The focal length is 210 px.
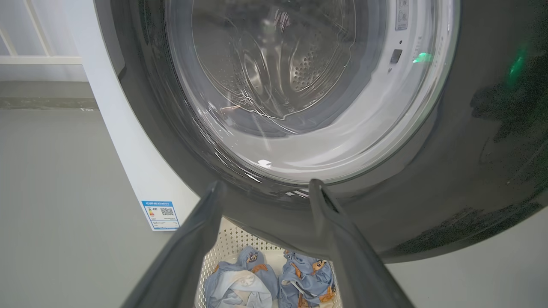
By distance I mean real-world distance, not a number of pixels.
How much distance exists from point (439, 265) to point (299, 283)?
1.252ft

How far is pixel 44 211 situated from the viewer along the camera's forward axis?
548 mm

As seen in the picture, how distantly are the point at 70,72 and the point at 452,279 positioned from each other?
1.84 metres

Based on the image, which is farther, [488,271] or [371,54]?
[488,271]

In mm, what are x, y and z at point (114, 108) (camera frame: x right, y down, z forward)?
(-252, -67, 327)

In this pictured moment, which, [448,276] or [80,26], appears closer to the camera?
[80,26]

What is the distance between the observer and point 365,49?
333mm

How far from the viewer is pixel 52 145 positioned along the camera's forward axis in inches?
31.29

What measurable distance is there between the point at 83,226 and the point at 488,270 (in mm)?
1040

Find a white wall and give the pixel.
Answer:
(64, 25)

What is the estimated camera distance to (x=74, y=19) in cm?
25.2

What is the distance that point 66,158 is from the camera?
29.13 inches

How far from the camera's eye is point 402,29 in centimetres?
30.7

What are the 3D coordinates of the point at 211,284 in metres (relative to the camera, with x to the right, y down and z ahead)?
(-0.114, 0.244, 0.384)

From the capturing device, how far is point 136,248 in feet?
1.61

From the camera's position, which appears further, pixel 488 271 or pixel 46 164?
pixel 46 164

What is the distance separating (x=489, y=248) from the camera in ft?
1.82

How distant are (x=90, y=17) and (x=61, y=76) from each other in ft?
4.37
